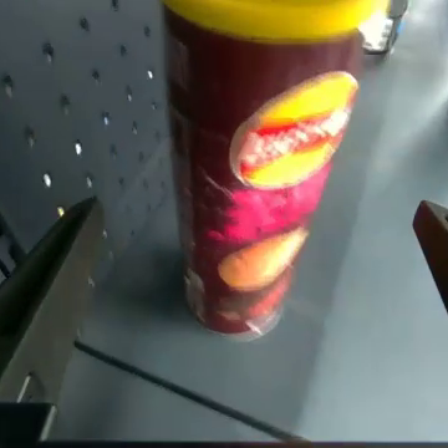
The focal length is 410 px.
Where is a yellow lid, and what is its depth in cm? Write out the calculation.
Position in the image: (254, 19)
Endpoints: (189, 20), (364, 20)
Span in the image = 364 - 189 = 175 px
Physical span ≈ 4.5 cm
Depth = focal length * physical span / span in the image = 410 * 4.5 / 175 = 10.5 cm
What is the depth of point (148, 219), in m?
0.319
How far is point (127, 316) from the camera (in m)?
0.268
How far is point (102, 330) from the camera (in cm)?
26.1
